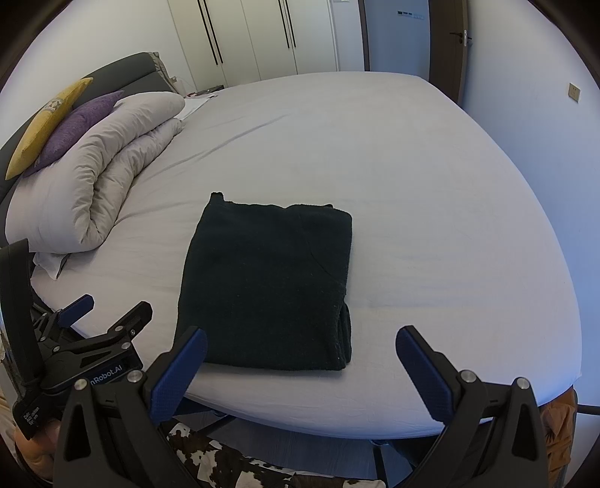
The sweater at column 270, row 289 — depth? Use centimeters. 30.3 centimetres
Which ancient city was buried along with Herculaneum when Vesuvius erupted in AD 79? Pompeii
Need depth of the surface at column 376, row 77 from the camera. Use centimeters. 100.3 centimetres
What's the distance from my viewpoint to the surface at column 477, row 173? Use centimeters. 42.0 centimetres
From this vantage point, how far off is the surface at column 483, row 204? Use centimeters. 36.5 centimetres
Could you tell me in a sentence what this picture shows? A dark piece of clothing lies neatly folded on a bed with a white sheet, with black gripper jaws in the foreground and a rolled-up duvet and cushions to the left.
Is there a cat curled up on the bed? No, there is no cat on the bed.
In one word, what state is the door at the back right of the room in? Open
